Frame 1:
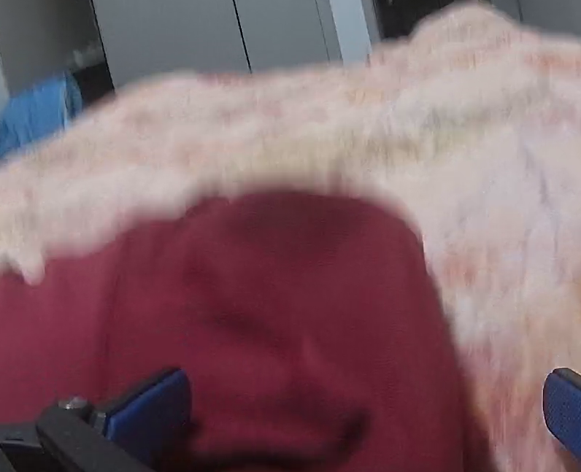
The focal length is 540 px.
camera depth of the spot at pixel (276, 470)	12.3 cm
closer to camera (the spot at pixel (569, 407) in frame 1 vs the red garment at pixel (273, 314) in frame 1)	The spot at pixel (569, 407) in frame 1
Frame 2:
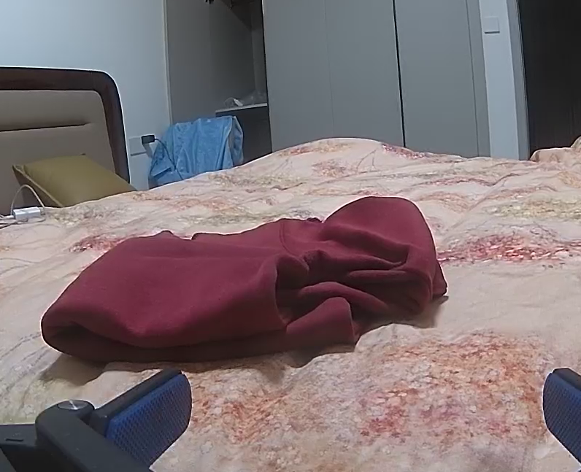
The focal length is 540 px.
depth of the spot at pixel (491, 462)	20.4 cm
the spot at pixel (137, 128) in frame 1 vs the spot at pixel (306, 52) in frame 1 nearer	The spot at pixel (137, 128) in frame 1
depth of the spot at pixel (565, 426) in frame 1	11.0 cm
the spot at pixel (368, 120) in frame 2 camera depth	314.8 cm
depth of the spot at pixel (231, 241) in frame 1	21.2 cm
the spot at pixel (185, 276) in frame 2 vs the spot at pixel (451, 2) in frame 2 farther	The spot at pixel (451, 2) in frame 2
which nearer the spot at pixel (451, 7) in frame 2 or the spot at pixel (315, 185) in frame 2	The spot at pixel (315, 185) in frame 2
